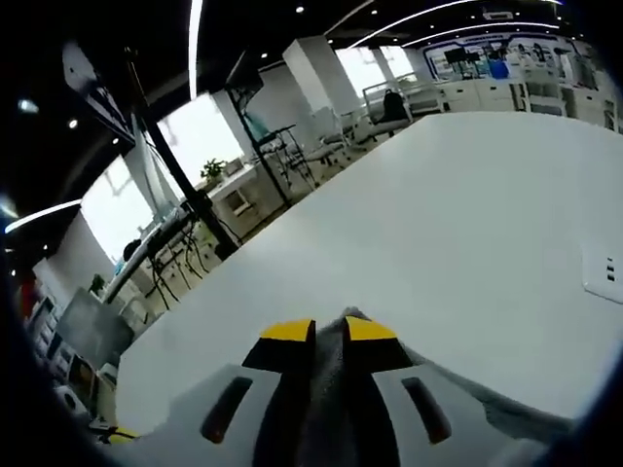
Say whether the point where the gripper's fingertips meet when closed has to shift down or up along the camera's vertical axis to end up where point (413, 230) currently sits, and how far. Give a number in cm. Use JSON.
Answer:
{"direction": "up", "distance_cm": 5.2}

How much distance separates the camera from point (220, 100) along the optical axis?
3.440 metres

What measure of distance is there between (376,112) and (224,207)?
240.0 cm

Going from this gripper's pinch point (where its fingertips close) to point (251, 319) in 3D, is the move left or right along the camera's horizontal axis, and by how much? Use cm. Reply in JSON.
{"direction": "left", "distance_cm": 8.9}

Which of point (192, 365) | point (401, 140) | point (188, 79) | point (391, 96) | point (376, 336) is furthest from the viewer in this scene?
point (188, 79)

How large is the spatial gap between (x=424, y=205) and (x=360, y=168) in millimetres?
227

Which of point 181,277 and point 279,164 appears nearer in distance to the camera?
point 279,164

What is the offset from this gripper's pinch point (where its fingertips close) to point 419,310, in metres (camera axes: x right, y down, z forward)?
(0.059, 0.007, 0.003)

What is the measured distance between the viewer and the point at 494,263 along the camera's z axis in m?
0.122

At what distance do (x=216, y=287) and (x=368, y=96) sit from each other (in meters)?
2.702

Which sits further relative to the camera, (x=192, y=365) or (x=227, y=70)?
(x=227, y=70)

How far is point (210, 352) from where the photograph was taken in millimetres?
175

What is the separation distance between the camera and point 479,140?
29.6 cm

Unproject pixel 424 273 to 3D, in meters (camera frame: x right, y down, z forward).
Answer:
(0.085, 0.040, 0.155)

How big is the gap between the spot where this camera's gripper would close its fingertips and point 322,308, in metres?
0.052

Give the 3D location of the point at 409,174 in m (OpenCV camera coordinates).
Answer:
(0.140, -0.085, 0.308)

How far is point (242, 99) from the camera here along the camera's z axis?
4.295ft

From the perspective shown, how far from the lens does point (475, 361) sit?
78 millimetres

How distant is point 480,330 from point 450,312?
2.8cm

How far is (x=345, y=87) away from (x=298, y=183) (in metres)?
2.366

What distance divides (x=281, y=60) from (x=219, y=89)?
1615 mm

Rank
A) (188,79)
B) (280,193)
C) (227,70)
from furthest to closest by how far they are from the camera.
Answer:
(227,70), (188,79), (280,193)

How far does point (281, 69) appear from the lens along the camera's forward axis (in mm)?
3695

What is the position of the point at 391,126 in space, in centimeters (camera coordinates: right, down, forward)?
(74.0, -107.2, 194.8)

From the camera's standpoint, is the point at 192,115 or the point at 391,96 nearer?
the point at 391,96

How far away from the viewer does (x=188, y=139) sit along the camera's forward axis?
10.791 feet

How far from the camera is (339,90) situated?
11.371 ft
